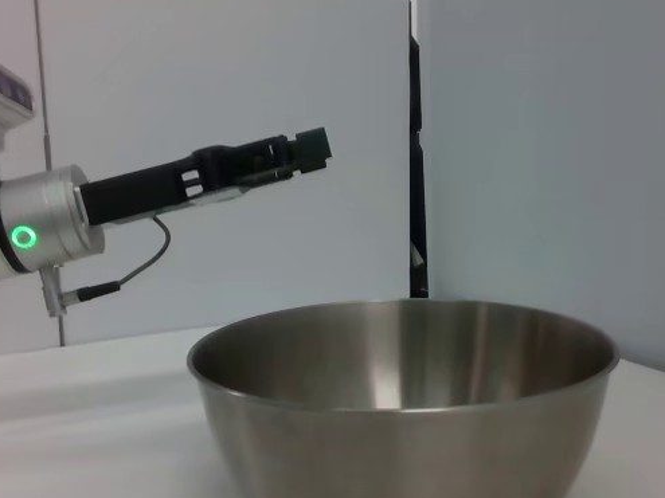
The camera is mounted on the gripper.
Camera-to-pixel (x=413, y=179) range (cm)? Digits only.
99.4
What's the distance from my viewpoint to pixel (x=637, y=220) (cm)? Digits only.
69.1
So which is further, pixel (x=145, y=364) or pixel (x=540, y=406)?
pixel (x=145, y=364)
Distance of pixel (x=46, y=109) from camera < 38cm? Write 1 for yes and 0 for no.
0
